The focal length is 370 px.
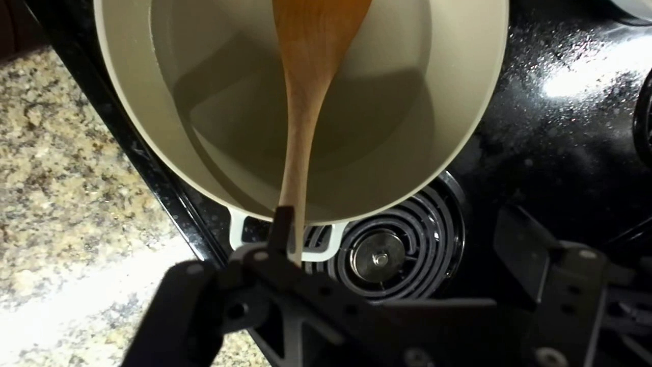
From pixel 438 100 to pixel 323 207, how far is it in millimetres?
131

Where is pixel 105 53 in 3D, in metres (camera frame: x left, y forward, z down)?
(0.116, 0.195, -0.068)

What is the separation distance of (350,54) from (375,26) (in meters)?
0.031

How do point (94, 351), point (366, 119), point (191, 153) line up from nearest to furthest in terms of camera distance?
point (191, 153)
point (366, 119)
point (94, 351)

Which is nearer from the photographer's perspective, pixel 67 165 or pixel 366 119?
pixel 366 119

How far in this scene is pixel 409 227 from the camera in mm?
410

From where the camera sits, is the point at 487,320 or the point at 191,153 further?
the point at 191,153

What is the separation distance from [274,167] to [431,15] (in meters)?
0.182

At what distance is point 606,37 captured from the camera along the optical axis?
16.14 inches

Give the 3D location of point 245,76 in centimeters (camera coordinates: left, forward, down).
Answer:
(6.9, 30.9, -8.9)

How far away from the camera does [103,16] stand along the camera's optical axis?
0.195 m

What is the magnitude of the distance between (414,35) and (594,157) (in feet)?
0.985

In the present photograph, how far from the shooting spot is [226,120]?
0.304 meters

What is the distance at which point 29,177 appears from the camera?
35.8 centimetres

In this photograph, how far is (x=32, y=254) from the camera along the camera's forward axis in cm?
38.0

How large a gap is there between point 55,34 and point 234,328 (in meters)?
0.286

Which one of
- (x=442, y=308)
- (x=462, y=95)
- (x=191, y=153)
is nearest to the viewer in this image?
(x=442, y=308)

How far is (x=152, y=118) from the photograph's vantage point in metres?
0.231

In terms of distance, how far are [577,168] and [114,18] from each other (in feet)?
1.626

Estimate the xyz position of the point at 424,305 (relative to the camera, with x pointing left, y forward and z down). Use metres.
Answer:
(-0.025, 0.097, 0.031)

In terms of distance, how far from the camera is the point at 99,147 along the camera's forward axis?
14.38 inches

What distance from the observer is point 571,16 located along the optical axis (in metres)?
0.394
